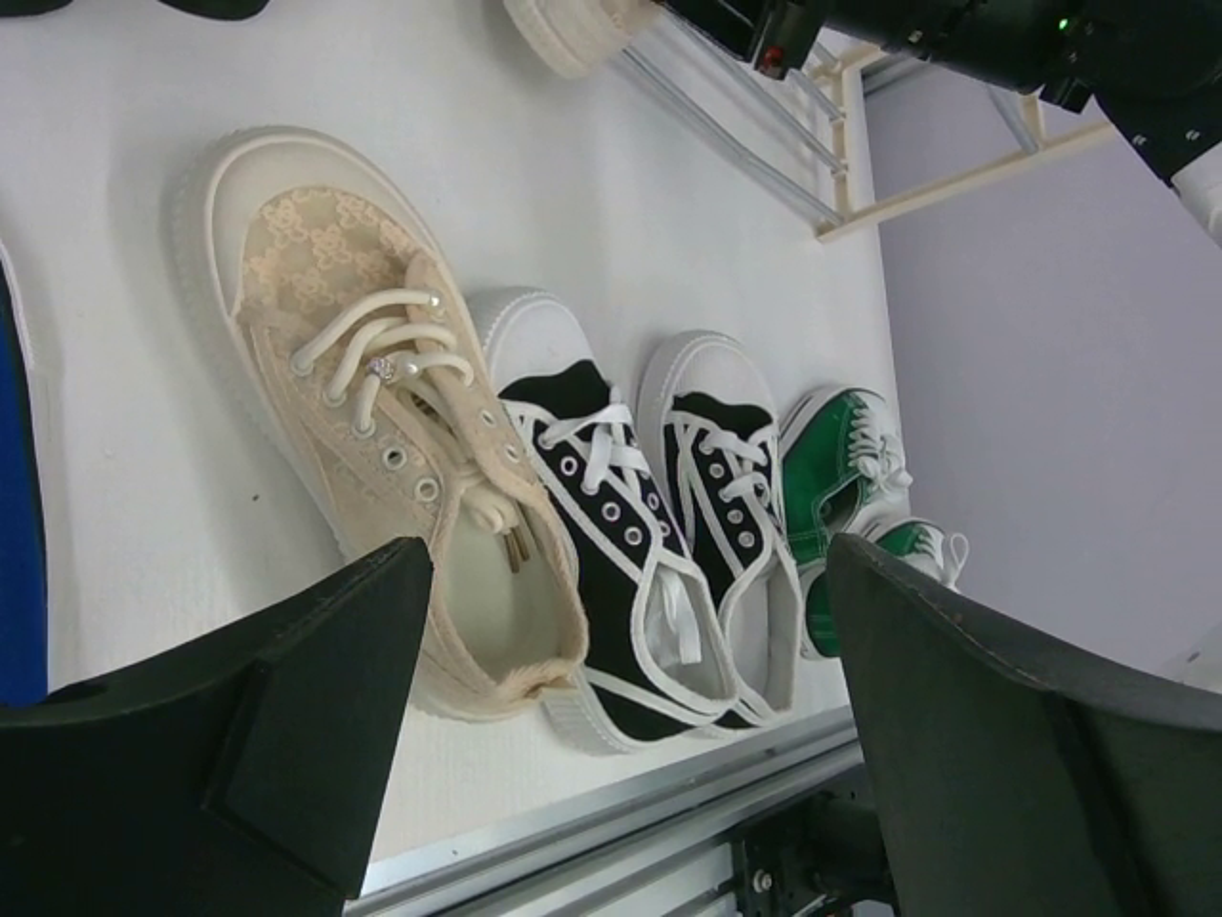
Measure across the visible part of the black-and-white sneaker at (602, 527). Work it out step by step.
Actual size ≈ 22.9 cm
Edges: (552, 299), (651, 744)
Size in pixels = sqrt((651 - 552)^2 + (744 - 299)^2) = 456 px
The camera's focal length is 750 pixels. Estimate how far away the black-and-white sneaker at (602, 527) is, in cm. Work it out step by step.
Distance from the camera = focal length * actual size / size in pixels = 750 * 22.9 / 456 = 37.7 cm
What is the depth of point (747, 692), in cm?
38.6
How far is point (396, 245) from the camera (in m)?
0.28
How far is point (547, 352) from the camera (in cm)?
37.0
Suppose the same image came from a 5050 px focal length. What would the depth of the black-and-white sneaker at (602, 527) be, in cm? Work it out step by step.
Distance from the camera = focal length * actual size / size in pixels = 5050 * 22.9 / 456 = 253.6 cm
